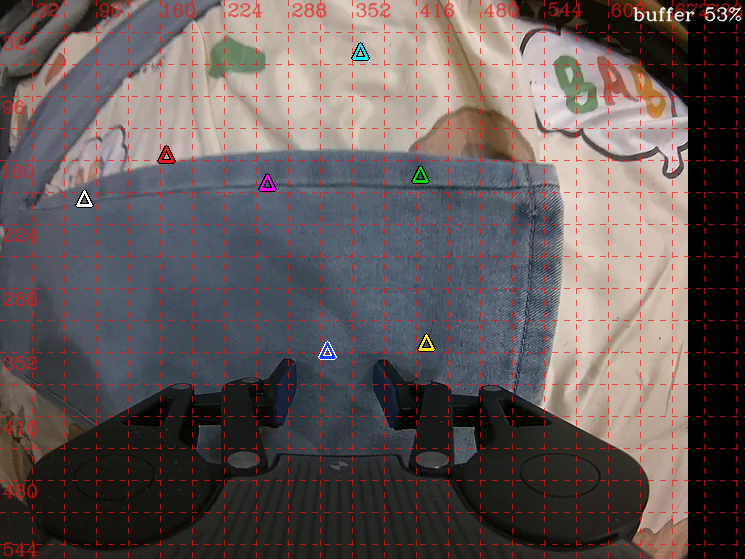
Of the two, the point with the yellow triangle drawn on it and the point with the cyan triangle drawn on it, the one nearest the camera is the point with the yellow triangle drawn on it.
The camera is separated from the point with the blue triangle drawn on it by 6.4 inches.
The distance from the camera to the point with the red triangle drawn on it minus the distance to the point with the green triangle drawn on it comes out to 2.5 inches.
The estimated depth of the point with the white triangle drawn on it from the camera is 9.0 inches.
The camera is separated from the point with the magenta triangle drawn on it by 6.9 inches.
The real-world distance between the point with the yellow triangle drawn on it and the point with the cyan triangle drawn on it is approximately 7.4 inches.
